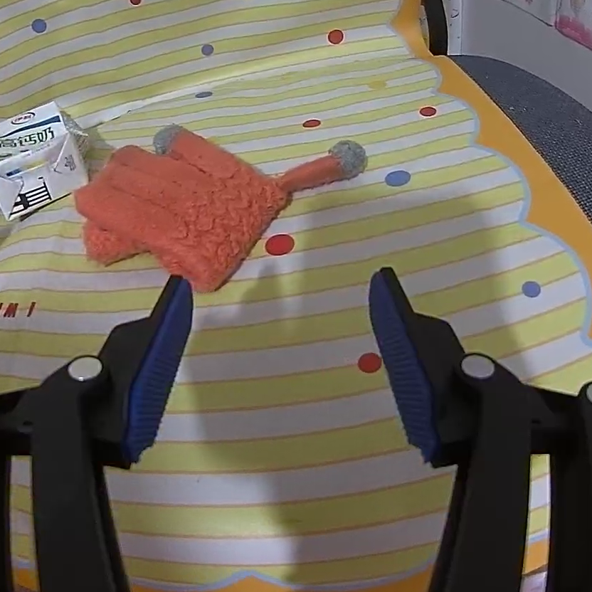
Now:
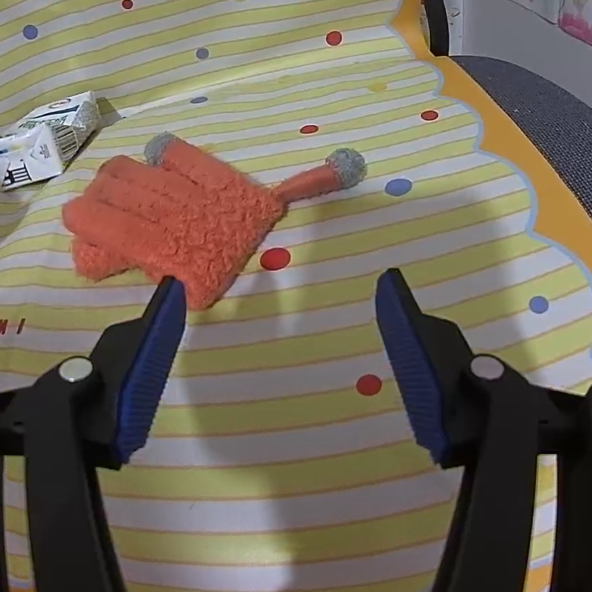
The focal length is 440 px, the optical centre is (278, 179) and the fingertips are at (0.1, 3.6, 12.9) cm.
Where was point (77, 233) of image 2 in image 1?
[89, 218]
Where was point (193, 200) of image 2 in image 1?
[201, 187]
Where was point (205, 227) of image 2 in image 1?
[214, 213]
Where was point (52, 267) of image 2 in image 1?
[62, 252]
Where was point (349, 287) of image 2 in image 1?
[348, 271]
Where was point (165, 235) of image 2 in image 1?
[175, 219]
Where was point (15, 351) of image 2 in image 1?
[25, 333]
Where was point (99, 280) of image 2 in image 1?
[110, 264]
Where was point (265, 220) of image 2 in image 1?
[270, 208]
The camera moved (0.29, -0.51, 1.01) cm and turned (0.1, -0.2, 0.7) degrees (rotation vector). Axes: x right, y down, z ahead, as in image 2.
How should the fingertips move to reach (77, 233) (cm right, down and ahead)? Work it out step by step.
In image 1: (89, 218)
Lens distortion: too large to triangulate
Depth by eye ≈ 20.1 cm
Right of the camera ≈ -10.0 cm
Down from the camera ≈ 2.7 cm
From the fingertips = (right, down, depth) - fingertips = (-10.0, 2.7, 20.1) - (0.1, 3.6, 12.9) = (-10.1, -0.9, 7.2) cm
Between the fingers? no
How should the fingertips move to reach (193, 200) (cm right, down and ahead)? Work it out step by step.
In image 1: (201, 187)
Lens distortion: small
Without the rotation = (201, 187) rotated by (-0.1, 0.2, -0.7) degrees = (203, 189)
Disparity in y = 189 - 200 = -11 px
Pixels from centre = 189 - 179 = 10 px
Depth = (focal length · move down - pixels from centre · move ahead) / disparity = (440 · (-0.51) - 10 · 1.01) / (-11) = (-224.4 - 10.1) / (-11) = -234.5 / (-11) = 21.3 cm
Right of the camera = (x - centre x) · depth / focal length = (193 - 278) · 21.3 / 440 = -4.1 cm
Down from the camera = (y - centre y) · depth / focal length = (200 - 179) · 21.3 / 440 = 1.0 cm
From the fingertips = (right, down, depth) - fingertips = (-4.1, 1.0, 21.3) - (0.1, 3.6, 12.9) = (-4.2, -2.6, 8.4) cm
Between the fingers? no
